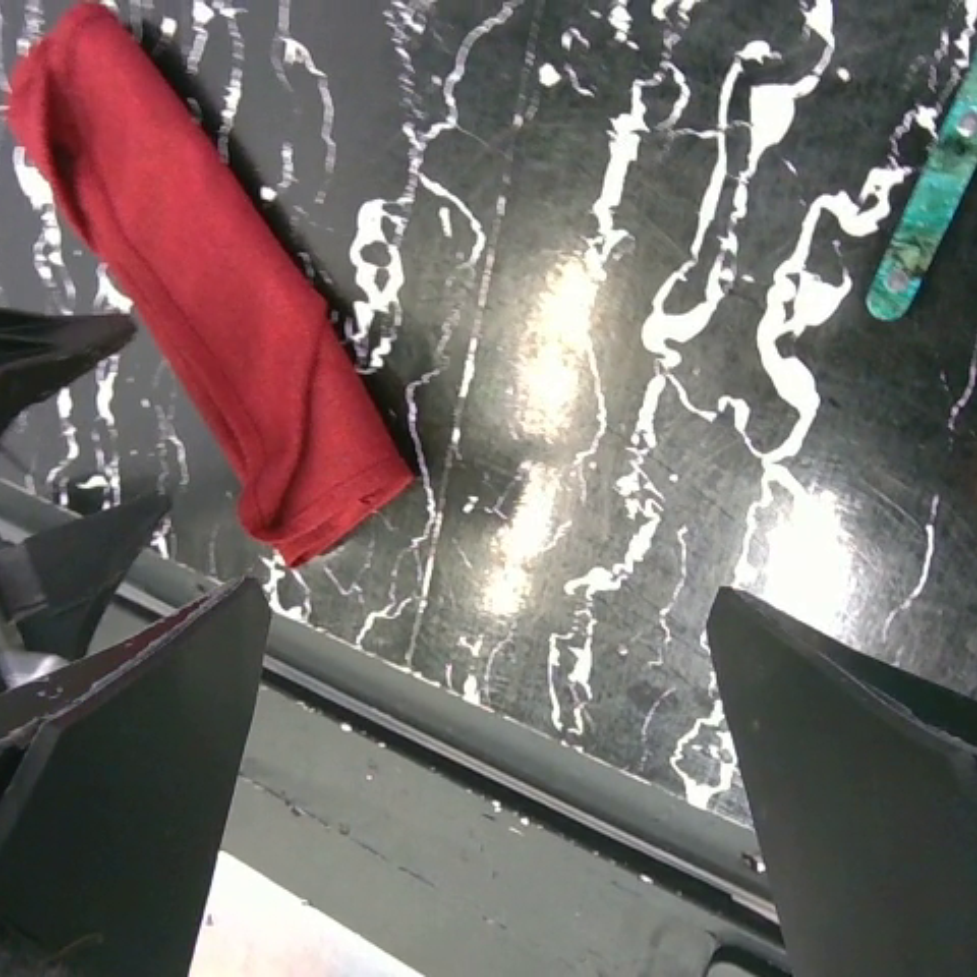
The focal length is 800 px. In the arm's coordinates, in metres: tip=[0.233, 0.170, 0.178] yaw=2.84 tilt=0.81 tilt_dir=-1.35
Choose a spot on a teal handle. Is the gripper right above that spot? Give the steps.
Teal handle: pixel (916, 249)
Going straight down, the gripper lands at: (691, 472)
Error right in the image: about 0.068 m
Error up in the image: about 0.075 m
Image right, in the arm's axes = (cos(yaw), sin(yaw)) = (cos(2.84), sin(2.84)) = (-0.955, 0.297)
Image up, in the arm's axes = (-sin(yaw), cos(yaw)) = (-0.297, -0.955)
Move = error right * image right + error up * image up = 0.068 * (-0.955, 0.297) + 0.075 * (-0.297, -0.955) = (-0.087, -0.051) m
Target = tip + move = (0.233, 0.170) + (-0.087, -0.051) = (0.146, 0.119) m
Distance to move = sqrt((-0.087)^2 + (-0.051)^2) = 0.101 m
Lined up (within 0.02 m)? 0.101 >= 0.02, so no
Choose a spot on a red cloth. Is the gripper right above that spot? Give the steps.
Red cloth: pixel (143, 184)
Going straight down, the gripper lands at: (691, 472)
Error right in the image: about -0.243 m
Error up in the image: about 0.118 m
Image right, in the arm's axes = (cos(yaw), sin(yaw)) = (cos(2.84), sin(2.84)) = (-0.955, 0.297)
Image up, in the arm's axes = (-sin(yaw), cos(yaw)) = (-0.297, -0.955)
Move = error right * image right + error up * image up = -0.243 * (-0.955, 0.297) + 0.118 * (-0.297, -0.955) = (0.197, -0.185) m
Target = tip + move = (0.233, 0.170) + (0.197, -0.185) = (0.430, -0.015) m
Distance to move = sqrt(0.197^2 + (-0.185)^2) = 0.270 m
Lined up (within 0.02 m)? 0.270 >= 0.02, so no
